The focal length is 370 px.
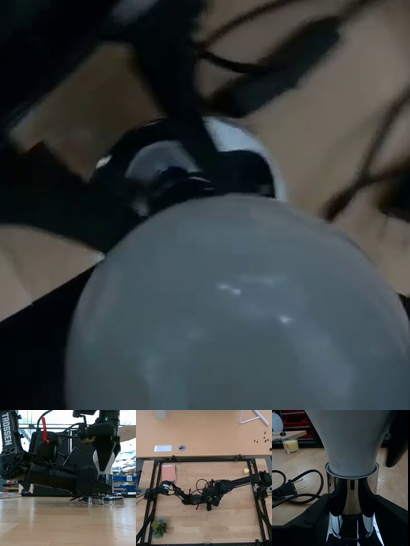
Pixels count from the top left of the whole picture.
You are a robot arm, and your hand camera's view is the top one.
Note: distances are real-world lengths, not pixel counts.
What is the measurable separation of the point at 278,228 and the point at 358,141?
0.516 feet

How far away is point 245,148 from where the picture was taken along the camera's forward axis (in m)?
0.182

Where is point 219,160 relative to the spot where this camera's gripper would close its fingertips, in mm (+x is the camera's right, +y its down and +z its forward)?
(2, -35, 20)

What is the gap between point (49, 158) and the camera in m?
0.134

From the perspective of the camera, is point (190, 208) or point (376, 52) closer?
point (190, 208)

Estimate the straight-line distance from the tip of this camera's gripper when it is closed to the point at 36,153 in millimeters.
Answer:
77

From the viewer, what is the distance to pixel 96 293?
0.066m

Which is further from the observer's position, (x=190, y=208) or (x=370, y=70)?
(x=370, y=70)

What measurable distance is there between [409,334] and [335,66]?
159mm

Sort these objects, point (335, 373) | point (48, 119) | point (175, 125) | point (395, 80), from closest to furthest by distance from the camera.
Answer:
1. point (335, 373)
2. point (175, 125)
3. point (48, 119)
4. point (395, 80)

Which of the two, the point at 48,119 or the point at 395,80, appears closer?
the point at 48,119

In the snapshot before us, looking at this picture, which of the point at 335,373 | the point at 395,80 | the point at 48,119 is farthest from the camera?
the point at 395,80

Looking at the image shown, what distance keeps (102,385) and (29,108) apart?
9.0 cm

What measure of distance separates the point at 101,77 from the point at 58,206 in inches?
3.47

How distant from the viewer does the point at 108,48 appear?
0.175 metres

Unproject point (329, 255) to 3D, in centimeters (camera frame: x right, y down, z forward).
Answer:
(2.1, 0.9, 6.6)

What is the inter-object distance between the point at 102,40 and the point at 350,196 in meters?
0.151

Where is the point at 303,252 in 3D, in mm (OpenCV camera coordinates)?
(16, 8, 64)

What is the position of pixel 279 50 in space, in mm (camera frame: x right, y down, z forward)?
(35, -73, 177)

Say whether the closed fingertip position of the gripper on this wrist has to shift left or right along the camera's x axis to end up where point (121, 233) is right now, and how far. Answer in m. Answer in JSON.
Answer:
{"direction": "left", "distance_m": 0.032}

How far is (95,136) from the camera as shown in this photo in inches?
7.16

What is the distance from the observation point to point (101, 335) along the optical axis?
0.062 meters

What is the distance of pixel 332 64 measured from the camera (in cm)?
19.2

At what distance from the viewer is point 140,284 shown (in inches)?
2.41

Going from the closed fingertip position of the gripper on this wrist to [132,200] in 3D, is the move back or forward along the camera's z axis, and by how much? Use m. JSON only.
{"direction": "forward", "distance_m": 0.048}

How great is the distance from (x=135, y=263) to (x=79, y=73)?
14.3cm

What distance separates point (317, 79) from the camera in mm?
193
